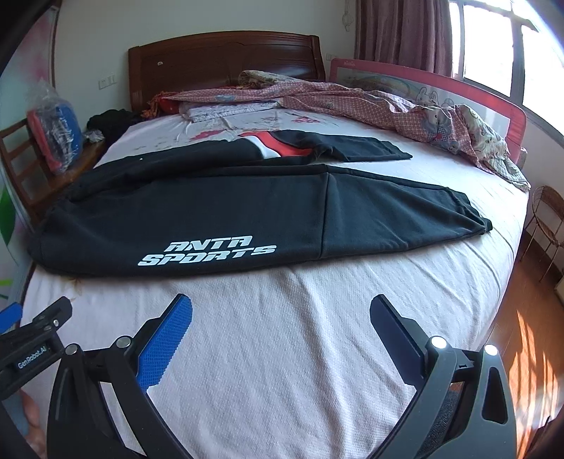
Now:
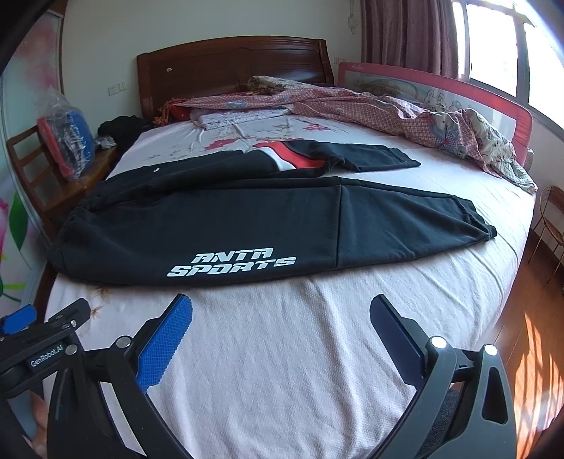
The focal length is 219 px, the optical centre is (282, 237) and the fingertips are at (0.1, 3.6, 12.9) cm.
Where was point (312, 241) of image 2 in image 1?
[295, 228]
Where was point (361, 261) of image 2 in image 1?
[349, 250]
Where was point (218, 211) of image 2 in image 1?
[197, 198]
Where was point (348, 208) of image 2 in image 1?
[335, 195]
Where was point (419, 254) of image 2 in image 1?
[412, 245]
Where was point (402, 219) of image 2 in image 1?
[393, 209]
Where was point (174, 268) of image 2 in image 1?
[146, 257]
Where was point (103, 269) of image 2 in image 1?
[77, 259]
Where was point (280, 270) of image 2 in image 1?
[258, 259]
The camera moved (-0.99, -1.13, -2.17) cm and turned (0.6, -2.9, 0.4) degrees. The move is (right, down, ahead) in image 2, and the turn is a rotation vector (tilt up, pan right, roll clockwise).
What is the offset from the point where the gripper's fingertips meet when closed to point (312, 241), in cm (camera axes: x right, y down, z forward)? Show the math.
Match in image 1: (295, 228)
Lens distortion: too large to triangulate
Estimated depth: about 26.0 cm
Right of the camera = (x - centre x) * depth / focal length = (312 - 282) * 26.0 / 219 = 3.6 cm
Down from the camera = (y - centre y) * depth / focal length = (241 - 237) * 26.0 / 219 = 0.5 cm
From the fingertips = (right, down, depth) - fingertips = (3.6, 0.5, 26.0) - (0.1, 3.6, 12.9) = (3.5, -3.1, 13.1) cm
Between the fingers? no
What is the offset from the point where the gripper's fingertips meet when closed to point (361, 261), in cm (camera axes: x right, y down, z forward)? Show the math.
Match in image 1: (349, 250)
Lens distortion: small
Corrected for the turn = (349, 250) rotated by (-0.6, 2.9, -0.4) degrees = (361, 252)
Shift in y = 252 - 261 = -9 px, too small to triangulate
Estimated depth: about 23.1 cm
Right of the camera: about 8.8 cm
Down from the camera: about 2.7 cm
From the fingertips = (right, down, depth) - fingertips = (8.8, 2.7, 23.1) - (0.1, 3.6, 12.9) = (8.7, -0.9, 10.2) cm
Between the fingers? no
